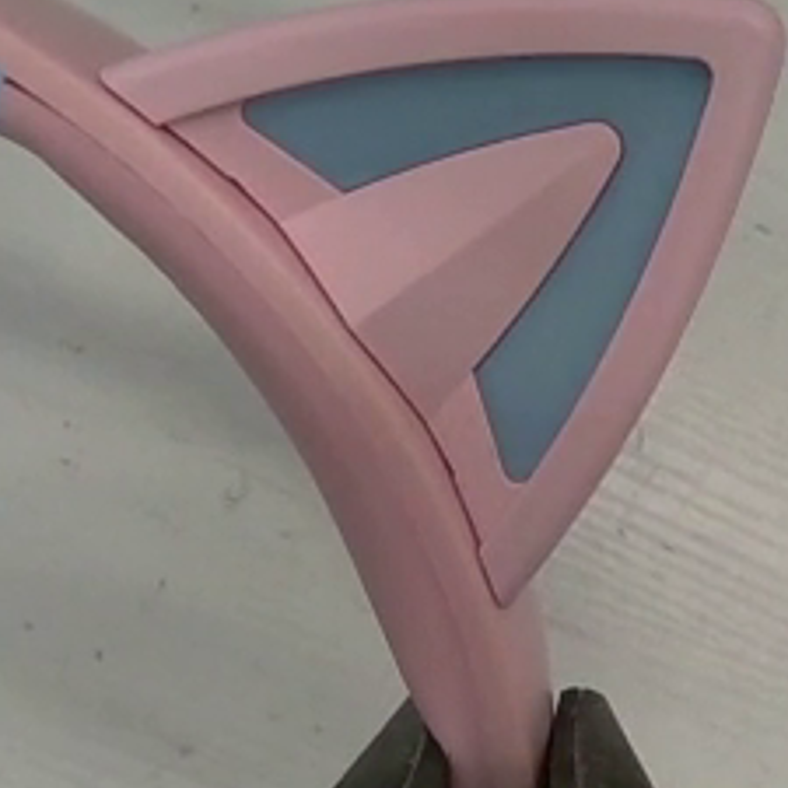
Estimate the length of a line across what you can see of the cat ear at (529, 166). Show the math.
Physical size ≈ 3.9 cm
Edge pixels: (341, 310), (748, 0)
Size in the image = √((748 − 341)² + (310 − 0)²) = 512 px
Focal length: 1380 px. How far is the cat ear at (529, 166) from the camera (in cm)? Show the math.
Depth = focal length × physical size / size in the image = 1380 × 3.9 / 512 = 10.5 cm
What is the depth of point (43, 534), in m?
0.255
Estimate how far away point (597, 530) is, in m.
0.263
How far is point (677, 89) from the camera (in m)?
0.104
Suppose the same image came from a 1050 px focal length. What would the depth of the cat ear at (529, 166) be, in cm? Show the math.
Depth = focal length × physical size / size in the image = 1050 × 3.9 / 512 = 8.0 cm
